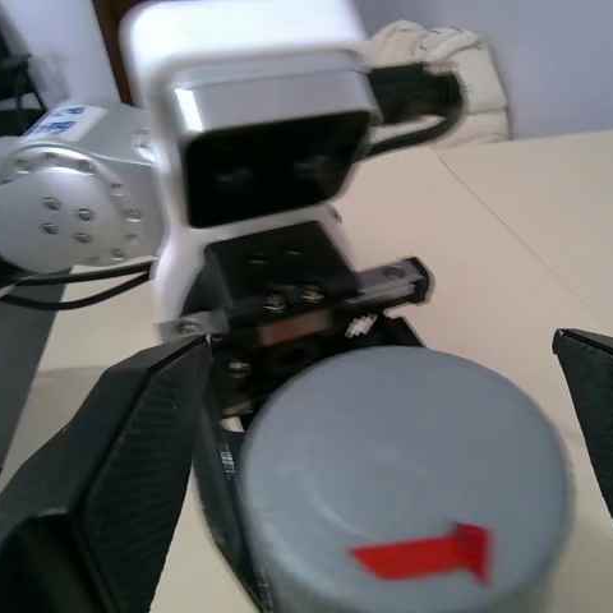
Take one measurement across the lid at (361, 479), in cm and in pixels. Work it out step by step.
Real size ≈ 5.4 cm
Opposite edges: (238, 479), (571, 479)
Size in the image = 571 - 238 = 333 px
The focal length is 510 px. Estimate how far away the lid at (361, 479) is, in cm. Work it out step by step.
Depth = focal length × real size / size in the image = 510 × 5.4 / 333 = 8.3 cm
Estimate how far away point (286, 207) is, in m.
0.13
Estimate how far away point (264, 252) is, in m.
0.14
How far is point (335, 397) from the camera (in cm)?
8.8
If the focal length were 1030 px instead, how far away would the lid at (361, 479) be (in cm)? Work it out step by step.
Depth = focal length × real size / size in the image = 1030 × 5.4 / 333 = 16.7 cm
